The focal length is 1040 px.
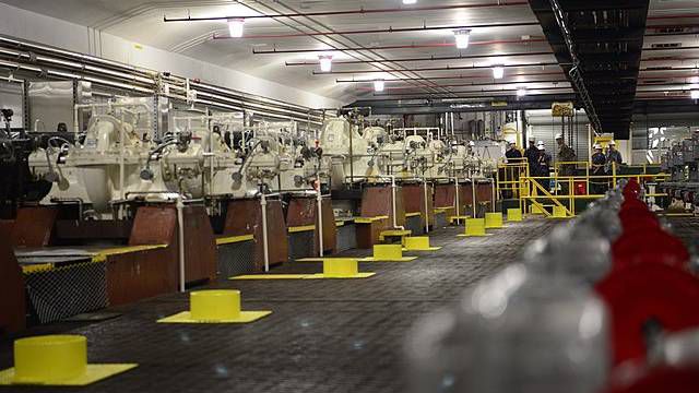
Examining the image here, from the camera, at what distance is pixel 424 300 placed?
7613 mm

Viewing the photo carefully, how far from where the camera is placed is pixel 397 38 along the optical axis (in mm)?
20156

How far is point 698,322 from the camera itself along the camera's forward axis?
2.11 metres

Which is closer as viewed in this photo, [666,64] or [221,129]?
[221,129]

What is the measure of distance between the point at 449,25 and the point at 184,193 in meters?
9.73

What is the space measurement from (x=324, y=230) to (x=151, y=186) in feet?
13.2

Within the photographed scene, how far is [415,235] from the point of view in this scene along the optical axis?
17.3 meters

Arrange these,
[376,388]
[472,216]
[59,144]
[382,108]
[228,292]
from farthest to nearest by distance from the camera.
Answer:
[382,108]
[472,216]
[59,144]
[228,292]
[376,388]

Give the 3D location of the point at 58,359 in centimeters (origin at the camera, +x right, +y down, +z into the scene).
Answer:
(-138, 78, 494)

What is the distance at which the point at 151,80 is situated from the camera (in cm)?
1738

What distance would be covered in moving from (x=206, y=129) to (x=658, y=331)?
9.12 meters

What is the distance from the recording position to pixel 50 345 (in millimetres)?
4922

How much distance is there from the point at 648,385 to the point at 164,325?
5.84m

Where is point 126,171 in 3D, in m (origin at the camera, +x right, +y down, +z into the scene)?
(-2.10, -0.23, 9.78)

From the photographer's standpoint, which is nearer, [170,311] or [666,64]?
[170,311]

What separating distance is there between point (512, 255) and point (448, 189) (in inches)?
358

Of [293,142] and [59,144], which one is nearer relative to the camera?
[59,144]

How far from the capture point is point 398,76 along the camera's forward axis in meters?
26.0

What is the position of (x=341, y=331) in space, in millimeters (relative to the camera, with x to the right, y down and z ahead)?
(-49, 799, 6156)

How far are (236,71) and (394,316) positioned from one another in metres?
15.9

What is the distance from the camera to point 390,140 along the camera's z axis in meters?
18.7

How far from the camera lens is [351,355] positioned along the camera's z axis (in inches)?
207

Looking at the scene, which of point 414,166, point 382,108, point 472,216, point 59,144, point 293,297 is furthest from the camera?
point 382,108
